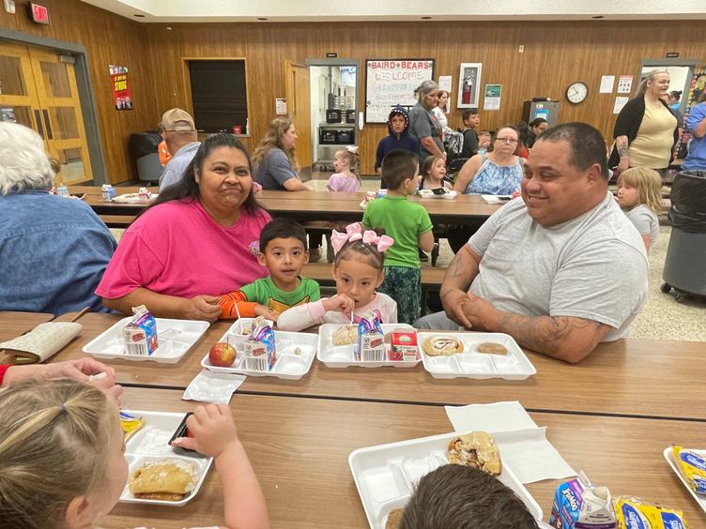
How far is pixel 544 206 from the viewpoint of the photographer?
5.21 ft

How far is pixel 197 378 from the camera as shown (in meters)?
1.24

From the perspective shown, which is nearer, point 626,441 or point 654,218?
point 626,441

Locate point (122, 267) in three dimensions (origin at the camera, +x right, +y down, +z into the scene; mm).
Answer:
(-885, 13, 1662)

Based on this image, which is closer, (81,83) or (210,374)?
(210,374)

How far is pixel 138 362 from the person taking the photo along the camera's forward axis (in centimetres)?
134

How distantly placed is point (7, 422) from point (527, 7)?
8.93 metres

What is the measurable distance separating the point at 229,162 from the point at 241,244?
1.19ft

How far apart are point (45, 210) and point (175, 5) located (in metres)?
7.87

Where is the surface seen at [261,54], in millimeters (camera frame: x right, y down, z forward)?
(-1815, -4160, 8578)

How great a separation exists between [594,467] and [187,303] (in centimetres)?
137

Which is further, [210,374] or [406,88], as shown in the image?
[406,88]

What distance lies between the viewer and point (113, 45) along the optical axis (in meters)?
7.81

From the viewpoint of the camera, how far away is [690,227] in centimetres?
346

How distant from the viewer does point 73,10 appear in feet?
22.2

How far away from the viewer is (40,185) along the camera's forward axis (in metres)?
1.74

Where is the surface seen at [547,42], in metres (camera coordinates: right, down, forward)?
(3.64, -4.14, 8.08)

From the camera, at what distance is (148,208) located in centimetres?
182

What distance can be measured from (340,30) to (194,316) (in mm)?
8172

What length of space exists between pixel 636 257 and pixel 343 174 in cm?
361

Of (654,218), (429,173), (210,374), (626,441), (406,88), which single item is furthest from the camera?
(406,88)

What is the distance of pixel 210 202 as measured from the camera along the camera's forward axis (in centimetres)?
184

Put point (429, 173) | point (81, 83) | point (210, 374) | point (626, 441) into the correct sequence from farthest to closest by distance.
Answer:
1. point (81, 83)
2. point (429, 173)
3. point (210, 374)
4. point (626, 441)
